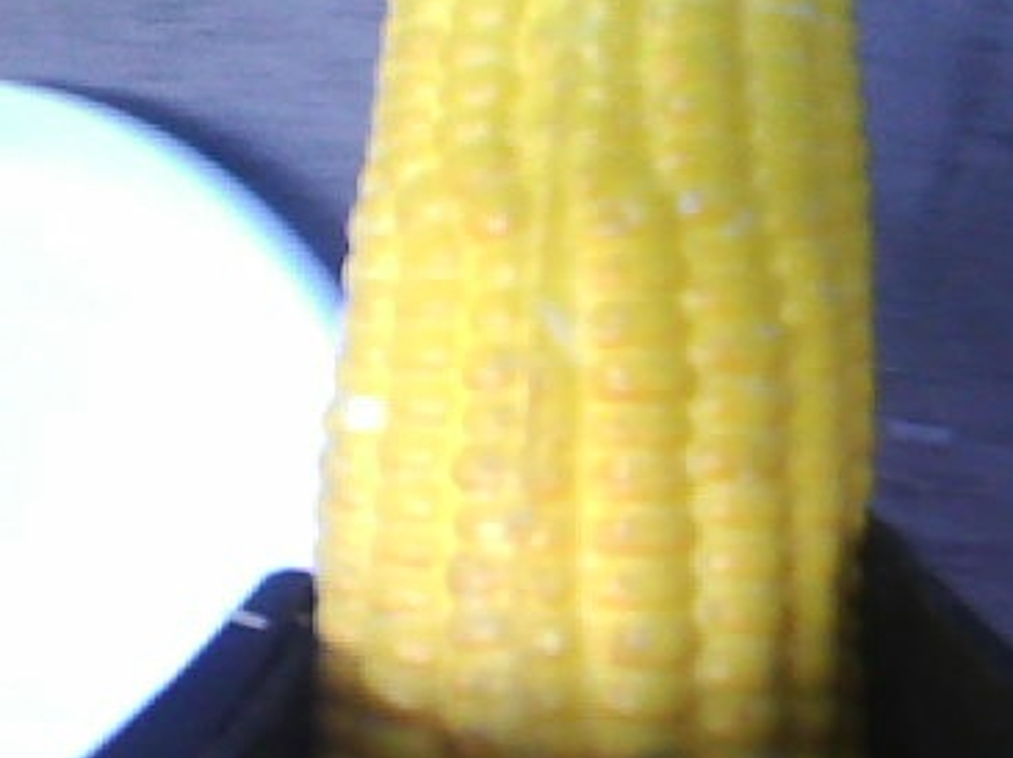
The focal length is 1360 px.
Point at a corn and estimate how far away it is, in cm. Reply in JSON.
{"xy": [596, 463], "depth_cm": 9.8}
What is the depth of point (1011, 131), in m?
0.221
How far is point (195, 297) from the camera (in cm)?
23.2
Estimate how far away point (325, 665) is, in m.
0.103
